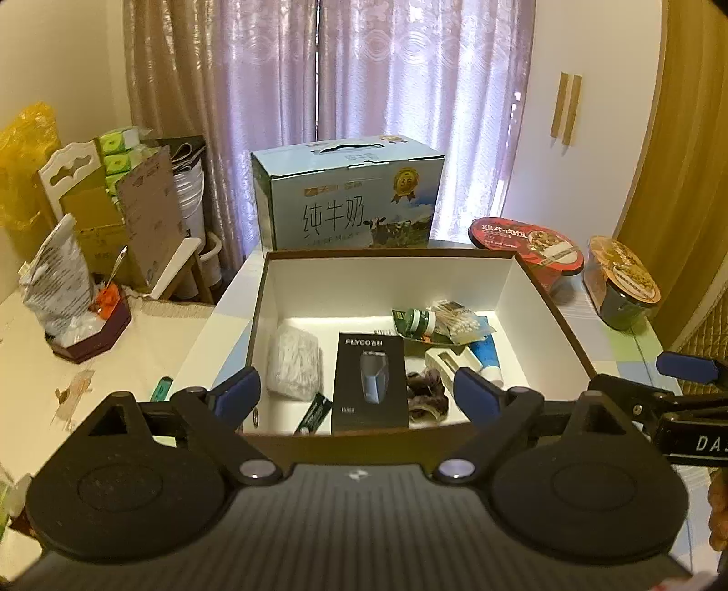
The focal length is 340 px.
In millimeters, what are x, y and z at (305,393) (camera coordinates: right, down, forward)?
(-59, 119, 372)

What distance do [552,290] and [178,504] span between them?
59.2 cm

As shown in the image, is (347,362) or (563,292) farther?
(563,292)

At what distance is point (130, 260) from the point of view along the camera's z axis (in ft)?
2.928

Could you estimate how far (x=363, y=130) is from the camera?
4.241ft

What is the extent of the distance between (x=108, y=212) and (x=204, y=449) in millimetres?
1045

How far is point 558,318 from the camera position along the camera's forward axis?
34.4 centimetres

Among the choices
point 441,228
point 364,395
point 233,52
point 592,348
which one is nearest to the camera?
point 364,395

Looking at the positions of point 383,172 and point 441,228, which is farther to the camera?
point 441,228

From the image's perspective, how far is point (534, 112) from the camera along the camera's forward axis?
1.000 m

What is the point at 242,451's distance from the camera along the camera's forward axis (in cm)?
6.5

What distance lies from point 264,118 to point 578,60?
1.212 metres

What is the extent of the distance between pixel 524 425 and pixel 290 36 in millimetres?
1446

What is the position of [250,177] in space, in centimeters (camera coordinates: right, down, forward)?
(-48.8, -51.0, 143.1)

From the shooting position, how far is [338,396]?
1.111ft

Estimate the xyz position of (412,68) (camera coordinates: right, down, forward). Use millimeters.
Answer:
(210, -855, 1105)

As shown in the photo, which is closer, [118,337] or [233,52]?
[118,337]

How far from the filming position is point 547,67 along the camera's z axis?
84.2 centimetres

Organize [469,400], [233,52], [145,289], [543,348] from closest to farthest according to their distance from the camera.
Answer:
[469,400] < [543,348] < [145,289] < [233,52]

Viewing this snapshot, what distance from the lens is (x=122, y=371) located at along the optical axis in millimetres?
690

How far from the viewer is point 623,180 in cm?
54.2

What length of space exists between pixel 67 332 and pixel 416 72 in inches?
57.85

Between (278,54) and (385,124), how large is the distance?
0.539m
